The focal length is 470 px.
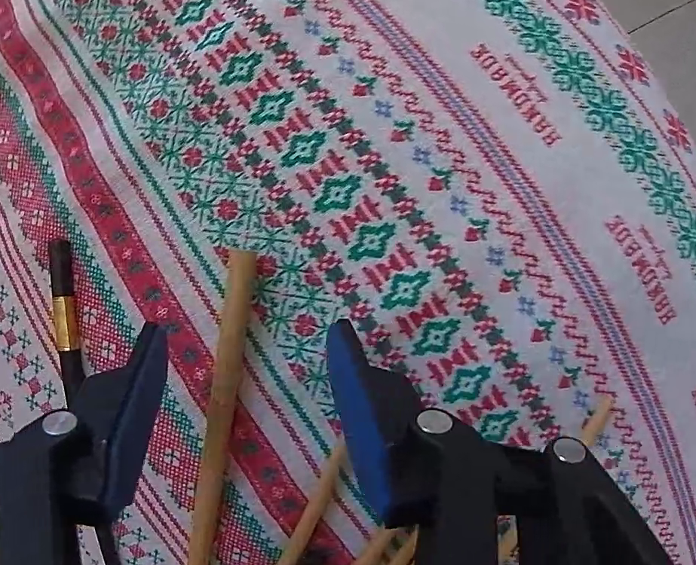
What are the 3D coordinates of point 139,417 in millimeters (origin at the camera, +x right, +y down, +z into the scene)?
(-41, 29, 86)

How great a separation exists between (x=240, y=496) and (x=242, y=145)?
118 millimetres

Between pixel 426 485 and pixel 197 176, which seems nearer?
pixel 426 485

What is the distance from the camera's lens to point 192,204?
14.5cm

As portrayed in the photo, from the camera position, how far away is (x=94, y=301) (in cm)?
14.8

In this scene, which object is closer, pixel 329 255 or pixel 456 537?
pixel 456 537

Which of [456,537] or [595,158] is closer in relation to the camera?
[456,537]

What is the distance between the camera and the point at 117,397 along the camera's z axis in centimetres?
8.3

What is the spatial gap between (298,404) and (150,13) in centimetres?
15.3

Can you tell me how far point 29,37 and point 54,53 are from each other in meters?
0.019

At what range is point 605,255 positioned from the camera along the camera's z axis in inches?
5.29

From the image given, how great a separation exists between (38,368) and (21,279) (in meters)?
0.036

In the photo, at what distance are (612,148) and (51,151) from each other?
0.206m

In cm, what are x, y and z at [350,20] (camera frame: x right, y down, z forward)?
(0.4, -8.8, 14.0)

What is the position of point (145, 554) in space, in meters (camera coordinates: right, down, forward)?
(-0.072, 0.111, 0.148)

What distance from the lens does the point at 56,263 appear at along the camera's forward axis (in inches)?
5.65

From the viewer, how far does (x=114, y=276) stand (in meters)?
0.147

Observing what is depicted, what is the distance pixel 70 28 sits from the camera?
14.2cm

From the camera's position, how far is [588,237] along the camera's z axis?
0.135 metres

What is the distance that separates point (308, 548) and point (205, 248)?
0.110 meters

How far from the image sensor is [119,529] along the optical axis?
0.149 metres
